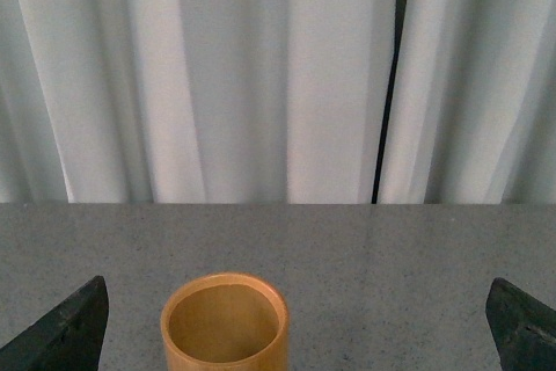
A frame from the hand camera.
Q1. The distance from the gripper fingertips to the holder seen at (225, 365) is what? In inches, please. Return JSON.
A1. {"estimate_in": 7.2}

